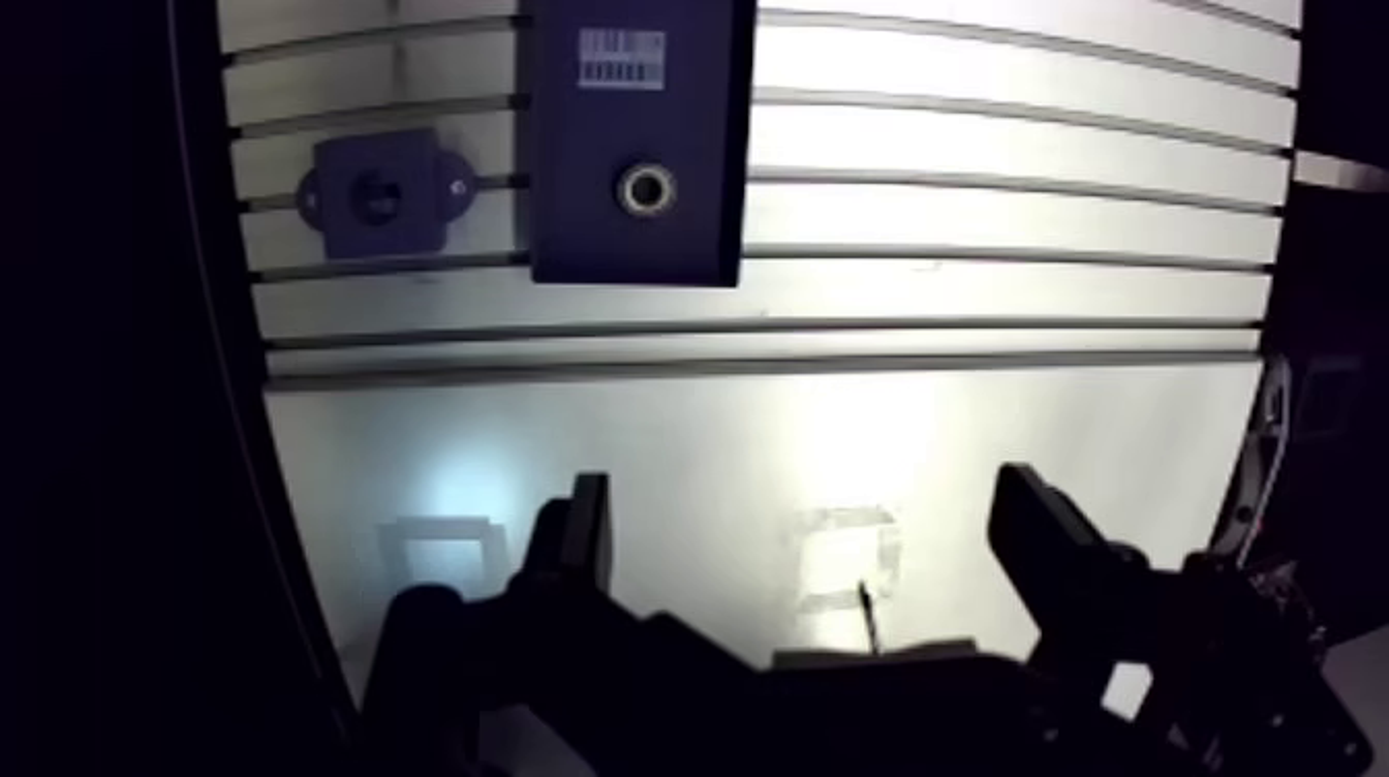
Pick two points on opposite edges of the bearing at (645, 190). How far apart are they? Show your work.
Actual size ≈ 3.4 cm
Edge pixels: (616, 190), (674, 190)
Size in the image = 674 − 616 = 58 px
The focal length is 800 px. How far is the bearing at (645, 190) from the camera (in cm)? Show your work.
Depth = focal length × actual size ÷ size in the image = 800 × 3.4 ÷ 58 = 46.9 cm
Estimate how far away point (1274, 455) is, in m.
0.56
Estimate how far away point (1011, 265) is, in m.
0.51
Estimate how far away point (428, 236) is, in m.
0.46
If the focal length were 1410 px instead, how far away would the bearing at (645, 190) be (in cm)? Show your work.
Depth = focal length × actual size ÷ size in the image = 1410 × 3.4 ÷ 58 = 82.7 cm
